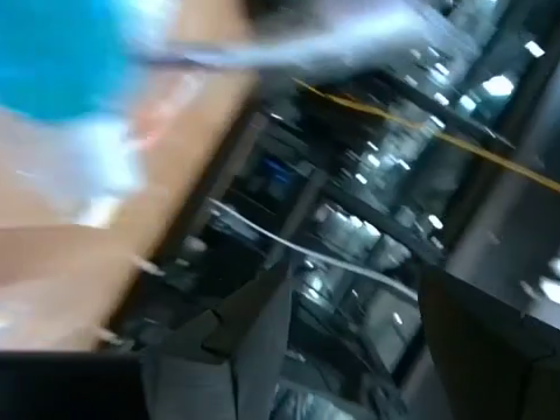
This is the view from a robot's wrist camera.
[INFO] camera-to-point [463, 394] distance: 8 centimetres
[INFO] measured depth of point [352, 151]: 338 centimetres
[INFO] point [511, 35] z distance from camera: 312 centimetres
